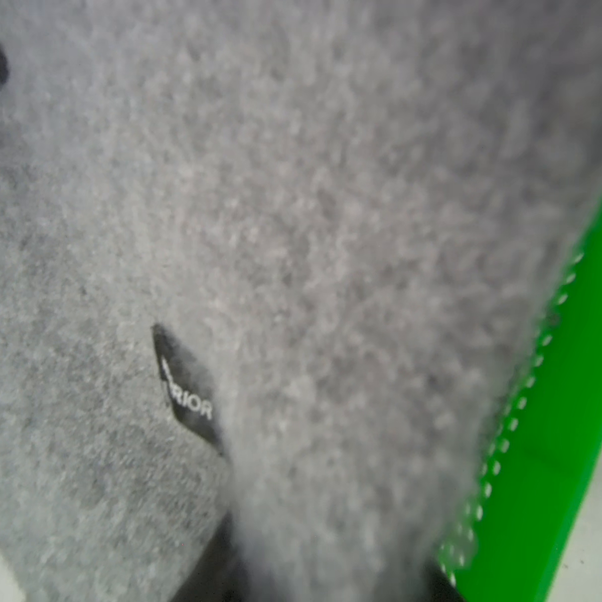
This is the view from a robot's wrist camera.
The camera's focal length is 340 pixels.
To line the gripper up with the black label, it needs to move 4.0 cm to the left.
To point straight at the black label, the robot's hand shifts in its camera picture up.
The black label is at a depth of 9.5 cm.
